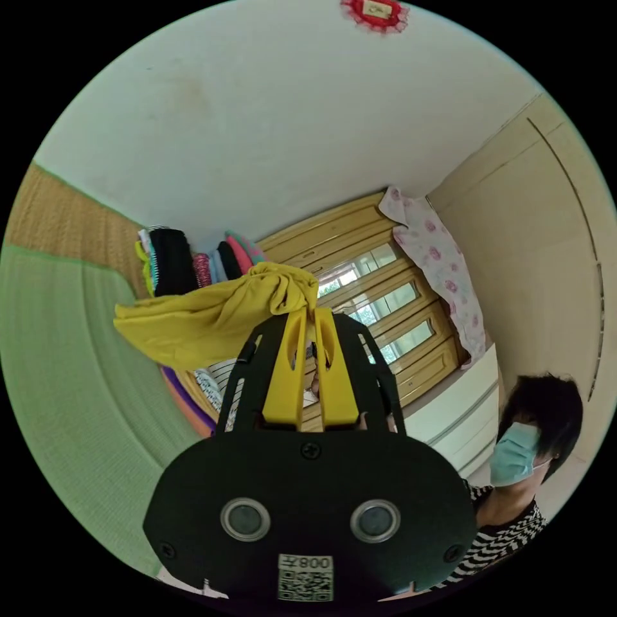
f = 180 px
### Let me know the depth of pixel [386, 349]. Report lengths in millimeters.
About 1372 millimeters

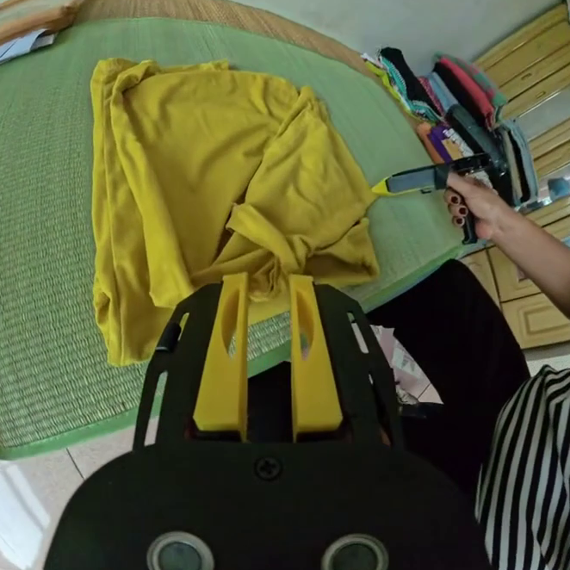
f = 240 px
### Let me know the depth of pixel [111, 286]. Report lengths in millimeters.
About 160 millimeters

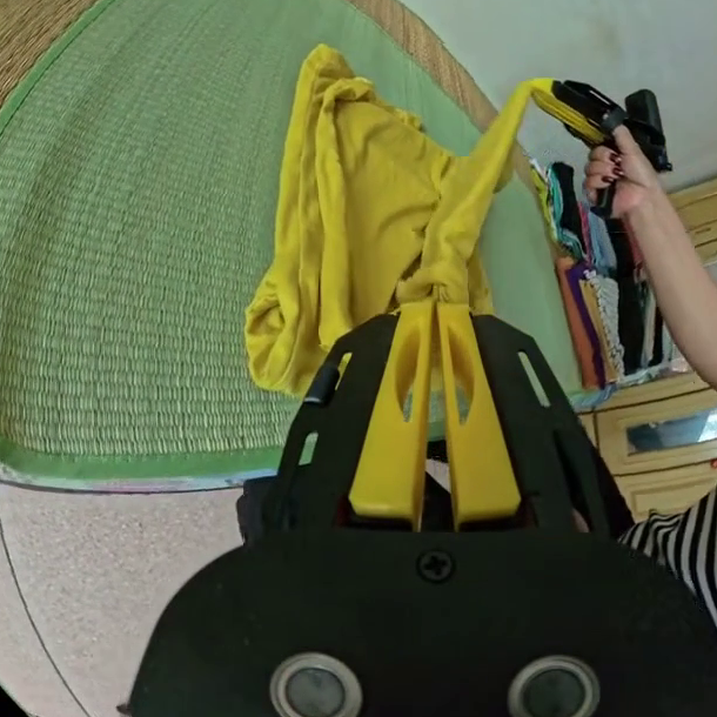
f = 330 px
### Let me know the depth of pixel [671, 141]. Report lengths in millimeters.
About 803 millimeters

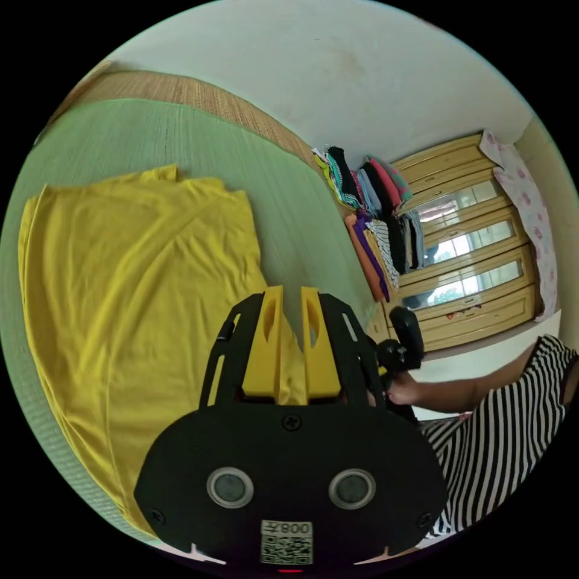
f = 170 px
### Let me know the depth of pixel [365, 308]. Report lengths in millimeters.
About 640 millimeters

